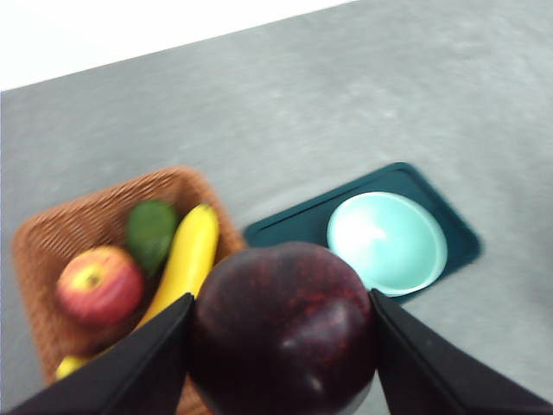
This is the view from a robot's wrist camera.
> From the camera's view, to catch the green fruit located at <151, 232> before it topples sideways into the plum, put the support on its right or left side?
right
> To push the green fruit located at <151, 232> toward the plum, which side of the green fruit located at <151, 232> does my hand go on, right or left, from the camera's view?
left
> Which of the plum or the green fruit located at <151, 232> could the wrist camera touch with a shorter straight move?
the plum
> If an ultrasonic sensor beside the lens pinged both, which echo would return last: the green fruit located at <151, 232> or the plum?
the green fruit
